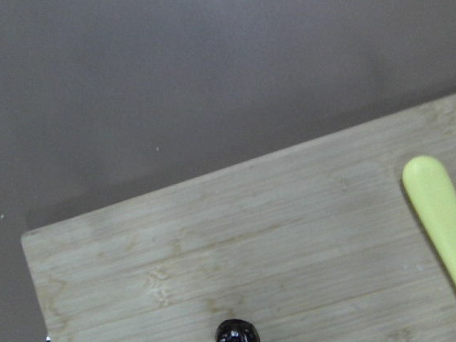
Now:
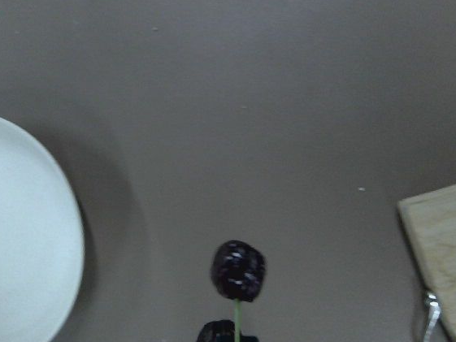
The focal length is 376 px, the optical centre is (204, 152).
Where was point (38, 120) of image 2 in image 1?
out of view
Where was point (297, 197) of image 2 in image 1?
out of view
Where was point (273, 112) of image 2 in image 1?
out of view
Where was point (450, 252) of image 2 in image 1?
[62, 289]
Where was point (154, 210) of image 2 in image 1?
out of view
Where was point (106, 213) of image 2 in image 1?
out of view
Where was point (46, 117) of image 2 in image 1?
out of view
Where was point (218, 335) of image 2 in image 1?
out of view
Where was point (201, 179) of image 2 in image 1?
out of view
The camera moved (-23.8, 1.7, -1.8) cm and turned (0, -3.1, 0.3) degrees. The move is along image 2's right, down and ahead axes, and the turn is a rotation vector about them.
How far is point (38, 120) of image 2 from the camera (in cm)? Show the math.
Match in image 1: out of view, so can't triangulate
Depth by eye ≈ 30.8 cm
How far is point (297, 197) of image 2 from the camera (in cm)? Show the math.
Match in image 1: out of view, so can't triangulate
Depth by eye ≈ 27.3 cm
